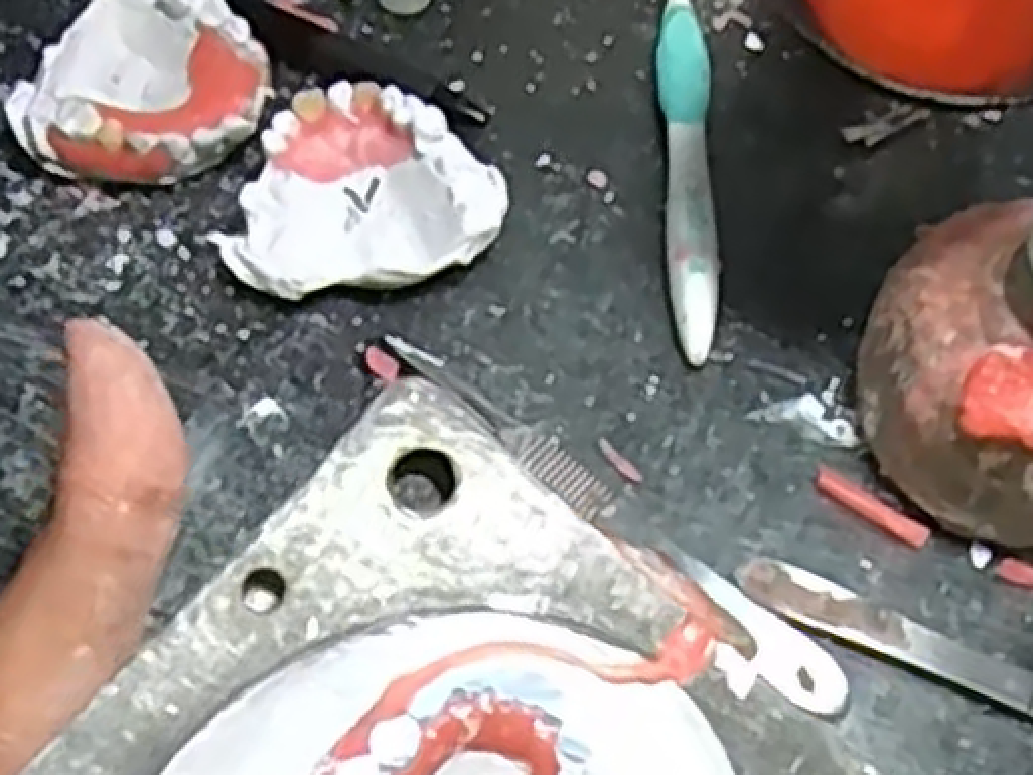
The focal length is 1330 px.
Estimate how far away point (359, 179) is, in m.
0.325
